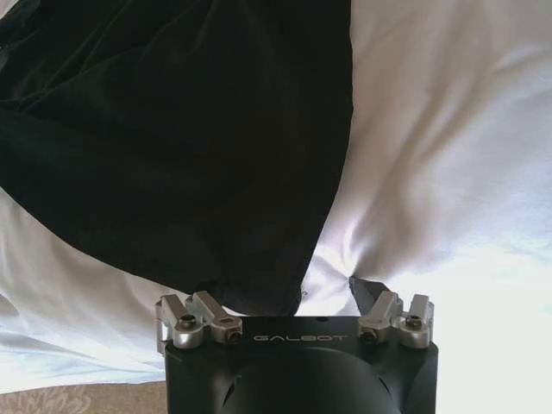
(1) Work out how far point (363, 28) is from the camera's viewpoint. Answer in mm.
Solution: about 226 mm
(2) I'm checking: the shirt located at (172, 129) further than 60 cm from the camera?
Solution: no
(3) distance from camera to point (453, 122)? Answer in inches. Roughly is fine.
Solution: about 7 in
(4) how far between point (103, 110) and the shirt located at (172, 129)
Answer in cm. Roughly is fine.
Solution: about 8 cm
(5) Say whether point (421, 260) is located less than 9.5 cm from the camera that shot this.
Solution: no
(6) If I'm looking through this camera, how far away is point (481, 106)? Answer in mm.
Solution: about 178 mm
